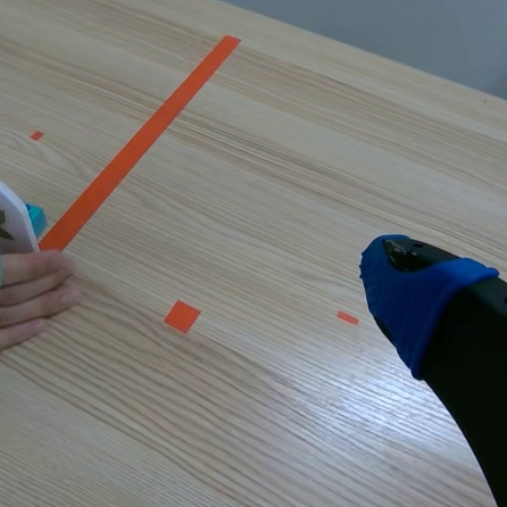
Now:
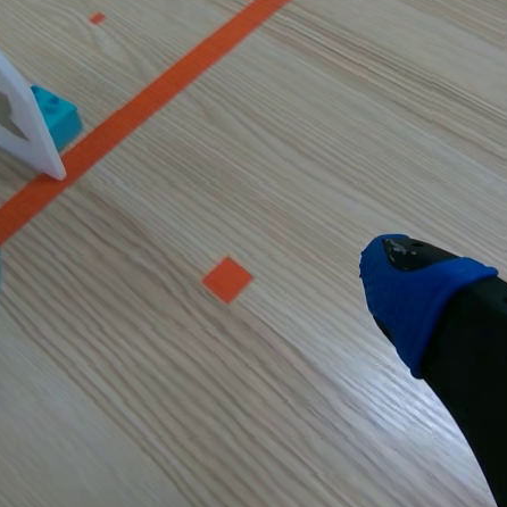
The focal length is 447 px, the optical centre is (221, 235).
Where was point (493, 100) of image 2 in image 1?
[333, 165]
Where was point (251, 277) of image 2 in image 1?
[199, 312]
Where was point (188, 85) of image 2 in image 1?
[121, 180]
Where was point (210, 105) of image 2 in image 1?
[142, 193]
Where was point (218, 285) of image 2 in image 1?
[176, 322]
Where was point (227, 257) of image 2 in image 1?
[178, 301]
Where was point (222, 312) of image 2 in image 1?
[182, 339]
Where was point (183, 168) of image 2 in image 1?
[132, 243]
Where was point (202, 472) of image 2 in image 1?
[194, 451]
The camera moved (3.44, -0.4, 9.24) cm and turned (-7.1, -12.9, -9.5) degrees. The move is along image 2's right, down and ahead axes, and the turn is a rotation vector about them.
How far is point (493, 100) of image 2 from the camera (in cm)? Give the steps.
In image 1: (333, 165)
Lens distortion: too large to triangulate
Depth by eye ≈ 27.0 cm
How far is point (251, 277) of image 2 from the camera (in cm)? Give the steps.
In image 1: (199, 312)
Lens distortion: small
Without the rotation = (199, 312) rotated by (7.1, 12.9, 9.5) degrees = (292, 260)
Shift in x = 292 − 251 = 41 px
Pixels from centre = 292 − 221 = 71 px
Depth = (focal length × move right − pixels from centre × move ahead) / shift = (447 × 3.44 − 71 × 9.24) / 41 = (1537.68 − 656.04) / 41 = 881.64 / 41 = 21.5 cm
